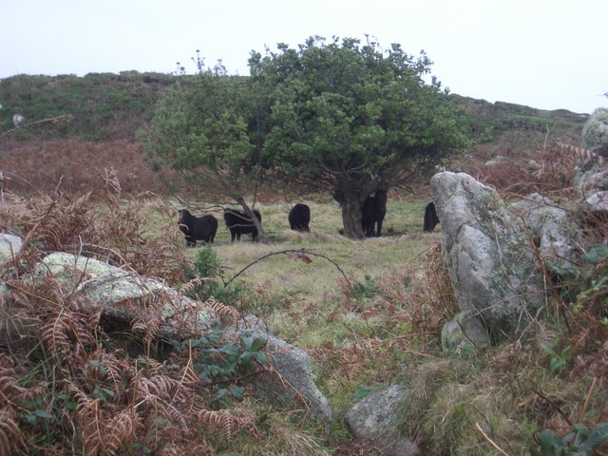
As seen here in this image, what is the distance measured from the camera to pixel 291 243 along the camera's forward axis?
763 inches

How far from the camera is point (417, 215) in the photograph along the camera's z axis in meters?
26.7

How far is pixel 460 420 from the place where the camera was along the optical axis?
169 inches

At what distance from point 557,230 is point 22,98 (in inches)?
2037

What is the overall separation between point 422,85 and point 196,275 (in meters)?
16.5

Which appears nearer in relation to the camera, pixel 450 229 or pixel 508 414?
pixel 508 414

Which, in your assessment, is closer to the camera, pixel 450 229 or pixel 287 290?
pixel 450 229

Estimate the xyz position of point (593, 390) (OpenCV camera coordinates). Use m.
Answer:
(1.68, 0.94, 3.94)

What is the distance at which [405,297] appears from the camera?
7164mm

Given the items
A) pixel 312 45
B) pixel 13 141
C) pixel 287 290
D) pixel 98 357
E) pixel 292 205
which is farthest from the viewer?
pixel 13 141

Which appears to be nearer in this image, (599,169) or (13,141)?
(599,169)

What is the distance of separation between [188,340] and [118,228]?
1295mm

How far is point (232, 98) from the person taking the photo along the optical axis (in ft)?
65.8

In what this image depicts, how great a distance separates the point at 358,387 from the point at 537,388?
165 cm

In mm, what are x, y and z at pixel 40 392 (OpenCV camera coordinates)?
(-1447, 905, 3727)

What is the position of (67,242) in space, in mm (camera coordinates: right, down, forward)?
(-1751, 109, 5035)

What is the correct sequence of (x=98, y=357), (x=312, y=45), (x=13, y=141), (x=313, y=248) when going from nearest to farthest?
(x=98, y=357) < (x=313, y=248) < (x=312, y=45) < (x=13, y=141)

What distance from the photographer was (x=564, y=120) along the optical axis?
156ft

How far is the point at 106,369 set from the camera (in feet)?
12.8

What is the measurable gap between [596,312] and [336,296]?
5472 mm

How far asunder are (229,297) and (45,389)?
3.10 meters

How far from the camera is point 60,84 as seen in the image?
54.6 metres

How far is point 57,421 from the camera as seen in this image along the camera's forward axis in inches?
146
